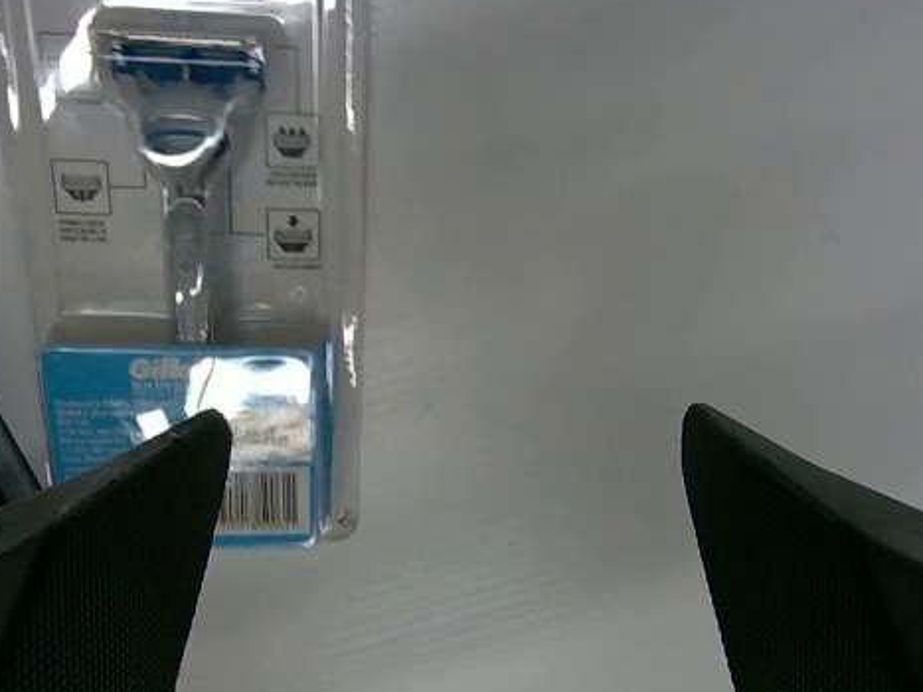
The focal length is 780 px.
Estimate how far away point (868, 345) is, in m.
0.276
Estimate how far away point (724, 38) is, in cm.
23.7
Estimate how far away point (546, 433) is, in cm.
27.5
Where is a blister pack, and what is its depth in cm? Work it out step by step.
Position in the image: (178, 58)
Endpoints: (20, 226), (362, 226)
Apparent size = 362 − 20 = 342 px
True size ≈ 10.3 cm
Depth = focal length × true size ÷ apparent size = 780 × 10.3 ÷ 342 = 23.5 cm
